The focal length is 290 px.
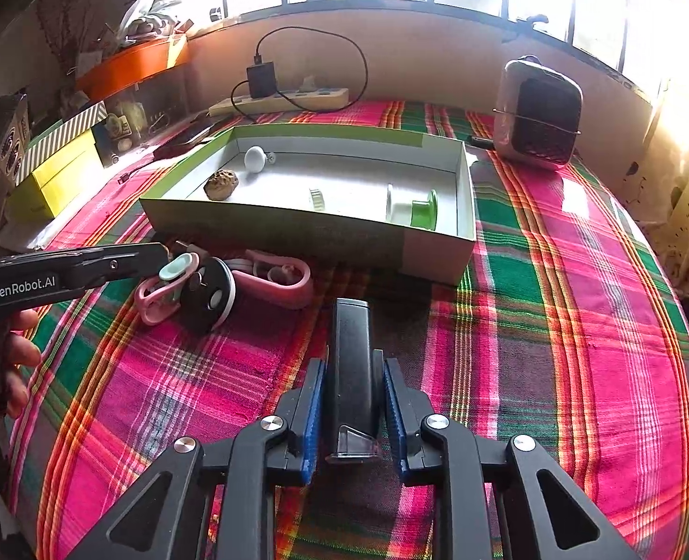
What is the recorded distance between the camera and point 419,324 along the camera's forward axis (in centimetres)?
14.4

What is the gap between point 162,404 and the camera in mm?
114

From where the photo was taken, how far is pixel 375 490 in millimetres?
91

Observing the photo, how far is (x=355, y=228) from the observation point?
151 millimetres

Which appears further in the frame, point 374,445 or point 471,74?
point 471,74

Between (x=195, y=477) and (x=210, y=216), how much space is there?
16.1 cm

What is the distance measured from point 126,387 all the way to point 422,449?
15.4 centimetres

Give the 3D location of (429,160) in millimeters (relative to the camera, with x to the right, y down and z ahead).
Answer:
(79, -113, 248)

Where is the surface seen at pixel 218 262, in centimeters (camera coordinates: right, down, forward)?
(-6.8, -1.0, 14.5)

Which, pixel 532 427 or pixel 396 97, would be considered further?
pixel 396 97

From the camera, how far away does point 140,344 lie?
0.137 metres

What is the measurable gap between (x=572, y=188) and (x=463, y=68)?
0.316 metres

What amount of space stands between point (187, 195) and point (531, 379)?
0.302 metres

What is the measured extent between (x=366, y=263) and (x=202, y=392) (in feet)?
0.375

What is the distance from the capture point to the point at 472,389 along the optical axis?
11.9cm

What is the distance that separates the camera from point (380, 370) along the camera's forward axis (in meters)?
0.105

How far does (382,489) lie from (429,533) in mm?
29

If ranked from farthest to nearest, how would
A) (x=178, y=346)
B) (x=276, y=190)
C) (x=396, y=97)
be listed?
(x=396, y=97), (x=276, y=190), (x=178, y=346)

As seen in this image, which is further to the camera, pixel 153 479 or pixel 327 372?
pixel 327 372

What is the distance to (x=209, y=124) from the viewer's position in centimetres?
38.3

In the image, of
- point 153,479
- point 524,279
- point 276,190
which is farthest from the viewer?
point 276,190

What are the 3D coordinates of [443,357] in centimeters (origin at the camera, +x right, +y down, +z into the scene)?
(4.8, 3.8, 13.1)

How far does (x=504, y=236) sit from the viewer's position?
191 mm
